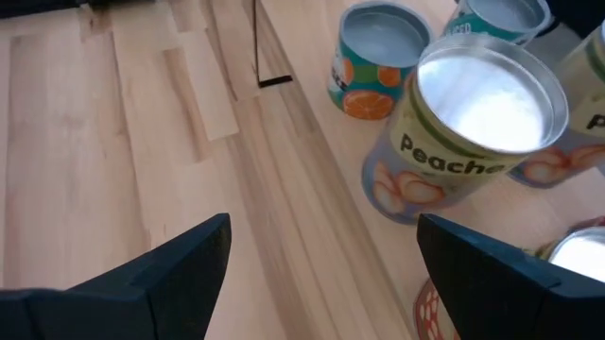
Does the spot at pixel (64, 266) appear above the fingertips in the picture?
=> No.
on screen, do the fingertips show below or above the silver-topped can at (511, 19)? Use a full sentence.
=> In the picture, the fingertips are below the silver-topped can at (511, 19).
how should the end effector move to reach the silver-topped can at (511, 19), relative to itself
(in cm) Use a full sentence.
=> In gripper coordinates, the offset from the fingertips to the silver-topped can at (511, 19) is 15.3 centimeters right, 8.4 centimeters up and 16.8 centimeters forward.
